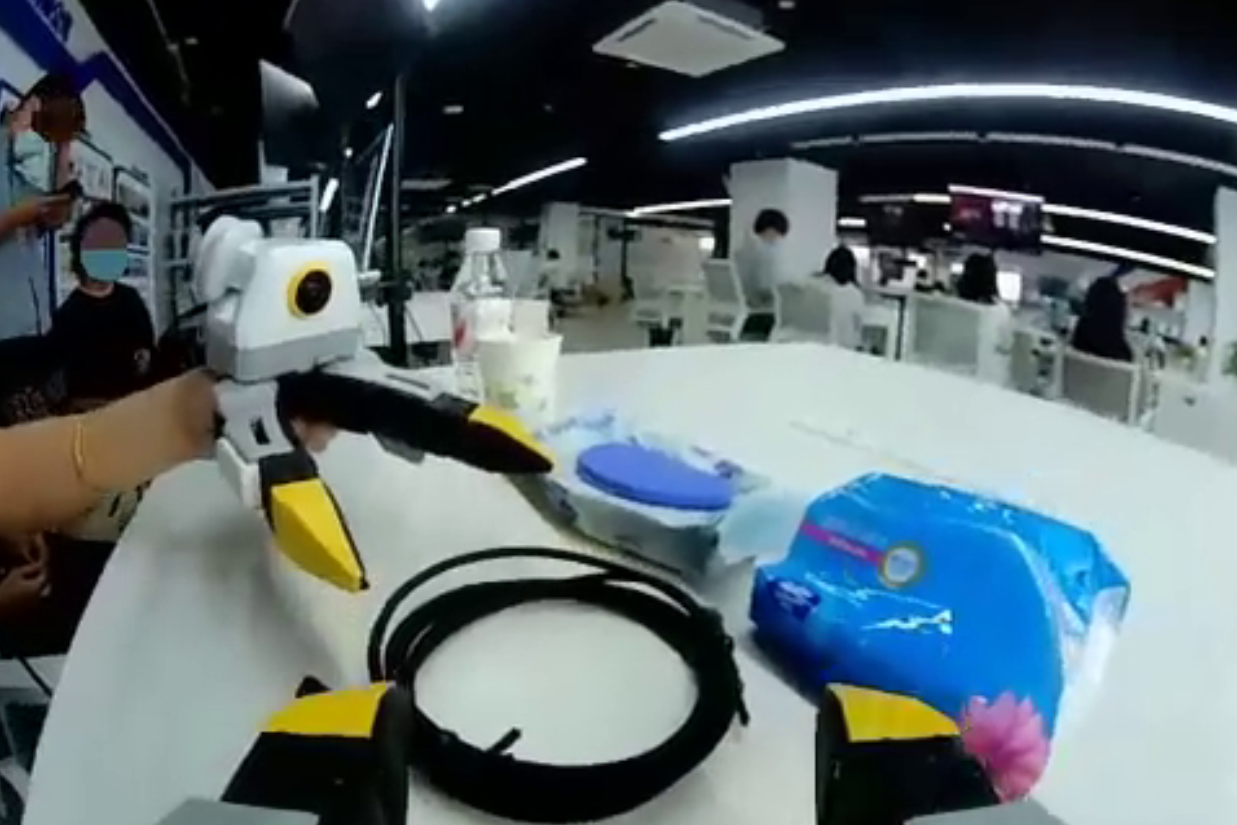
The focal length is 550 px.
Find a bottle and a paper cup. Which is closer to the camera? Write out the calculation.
Bottle: pixel (480, 301), depth ≈ 47.2 cm
Paper cup: pixel (518, 365), depth ≈ 42.9 cm
Comparison: 42.9 < 47.2
Answer: paper cup
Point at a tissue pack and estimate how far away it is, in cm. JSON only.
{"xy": [951, 598], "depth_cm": 15.4}
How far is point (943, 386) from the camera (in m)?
0.768
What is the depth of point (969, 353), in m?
2.306
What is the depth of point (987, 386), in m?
0.814
